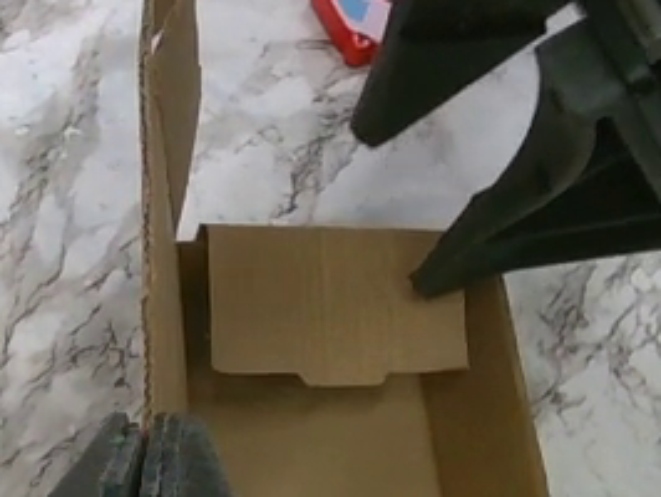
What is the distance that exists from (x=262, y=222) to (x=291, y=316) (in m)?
0.083

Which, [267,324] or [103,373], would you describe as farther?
[103,373]

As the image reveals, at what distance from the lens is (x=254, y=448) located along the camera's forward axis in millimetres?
328

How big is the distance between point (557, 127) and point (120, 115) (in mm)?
206

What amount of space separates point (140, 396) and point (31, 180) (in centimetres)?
9.7

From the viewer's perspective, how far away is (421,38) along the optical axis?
30.5 cm

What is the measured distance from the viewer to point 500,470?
1.041ft

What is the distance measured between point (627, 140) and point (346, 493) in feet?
0.508

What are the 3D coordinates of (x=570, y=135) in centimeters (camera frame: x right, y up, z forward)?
(5.6, 2.6, 24.3)

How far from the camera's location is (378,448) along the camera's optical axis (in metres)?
0.341

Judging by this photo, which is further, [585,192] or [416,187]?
[416,187]

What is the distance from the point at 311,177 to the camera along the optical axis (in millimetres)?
402

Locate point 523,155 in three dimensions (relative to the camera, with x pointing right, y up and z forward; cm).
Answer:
(4.9, 2.4, 26.3)

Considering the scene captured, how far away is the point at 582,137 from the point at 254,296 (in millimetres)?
113

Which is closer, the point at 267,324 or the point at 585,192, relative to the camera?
the point at 585,192

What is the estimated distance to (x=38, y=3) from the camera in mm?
411

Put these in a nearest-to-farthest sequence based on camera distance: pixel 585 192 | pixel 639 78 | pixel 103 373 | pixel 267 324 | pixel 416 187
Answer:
pixel 639 78
pixel 585 192
pixel 267 324
pixel 103 373
pixel 416 187

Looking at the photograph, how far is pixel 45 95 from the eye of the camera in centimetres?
38.8

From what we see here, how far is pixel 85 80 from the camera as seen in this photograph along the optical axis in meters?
0.398

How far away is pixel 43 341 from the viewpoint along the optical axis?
0.335m

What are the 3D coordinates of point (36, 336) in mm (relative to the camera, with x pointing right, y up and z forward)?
(-104, -31, 335)

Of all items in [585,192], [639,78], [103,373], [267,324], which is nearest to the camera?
[639,78]
